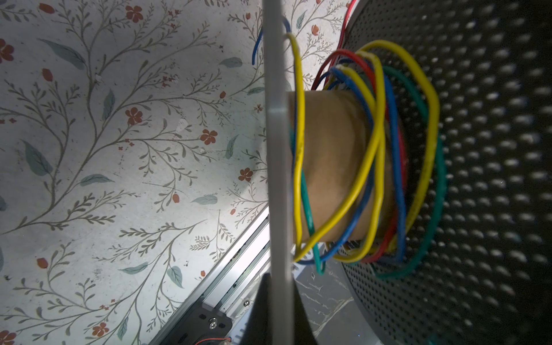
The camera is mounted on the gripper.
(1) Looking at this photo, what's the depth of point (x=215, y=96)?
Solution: About 8.8 inches from the camera.
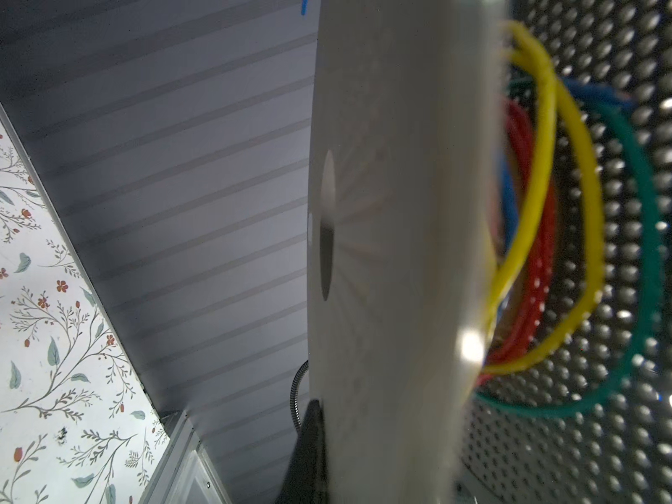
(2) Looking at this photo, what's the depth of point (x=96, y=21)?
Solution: About 16.3 inches from the camera.
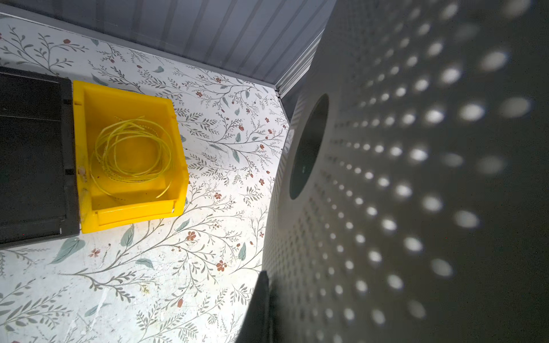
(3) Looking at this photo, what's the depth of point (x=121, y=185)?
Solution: About 11.8 inches from the camera.
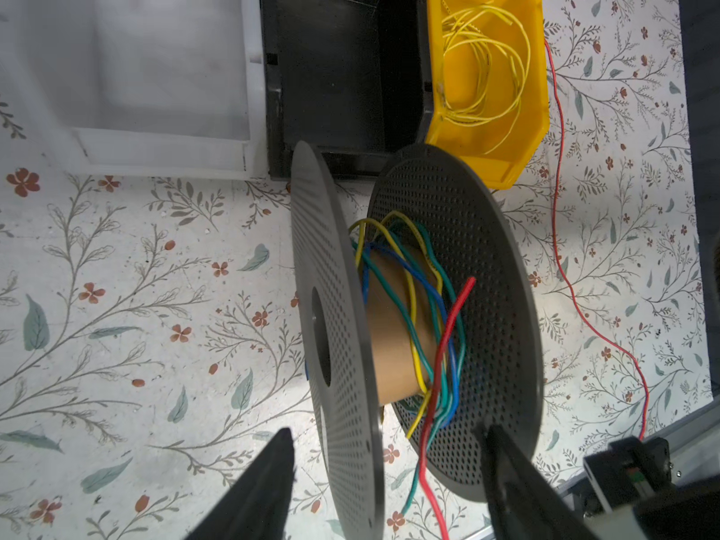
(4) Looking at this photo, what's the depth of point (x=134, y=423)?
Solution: About 9.6 inches from the camera.
